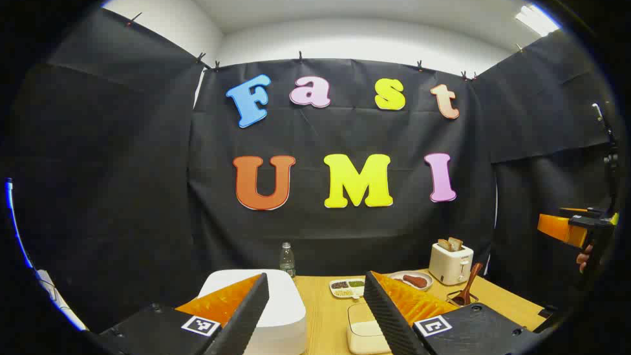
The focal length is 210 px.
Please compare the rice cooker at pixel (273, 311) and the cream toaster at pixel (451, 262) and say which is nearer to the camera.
The rice cooker, I think.
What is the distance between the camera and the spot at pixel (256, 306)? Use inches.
4.1in from the camera.
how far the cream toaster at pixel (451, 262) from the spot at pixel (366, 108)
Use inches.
Best guess: 34.6in.
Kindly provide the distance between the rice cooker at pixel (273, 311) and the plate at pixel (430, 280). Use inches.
Looks like 25.2in.
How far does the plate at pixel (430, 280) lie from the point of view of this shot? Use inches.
Close to 24.3in.
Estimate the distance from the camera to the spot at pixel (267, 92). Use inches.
Estimated at 39.3in.
